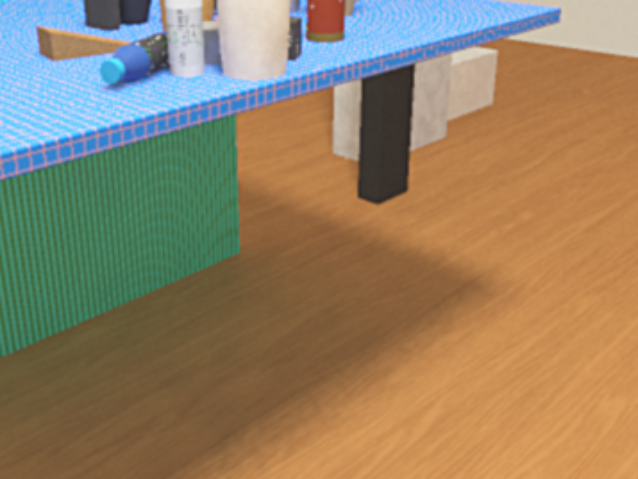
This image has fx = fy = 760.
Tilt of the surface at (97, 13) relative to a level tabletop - 90 degrees
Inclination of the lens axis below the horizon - 26 degrees
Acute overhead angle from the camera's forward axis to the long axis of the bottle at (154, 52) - 17 degrees
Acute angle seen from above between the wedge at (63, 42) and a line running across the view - 37 degrees
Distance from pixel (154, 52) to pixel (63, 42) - 20 cm
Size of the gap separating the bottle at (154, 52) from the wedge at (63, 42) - 11 cm
